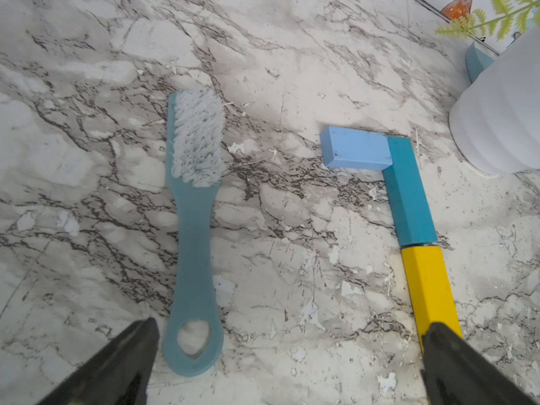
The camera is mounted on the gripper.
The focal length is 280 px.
Operator: Give an estimate of the overall length of the teal bar @ [414, 225].
Robot: 90 mm or so.
Operator: Would a 60 mm slot accommodate the teal bar @ [414, 225] widthwise? Reply YES or NO.
Robot: YES
Operator: depth from camera for the teal bar @ [414, 225]
Robot: 228 mm, roughly.
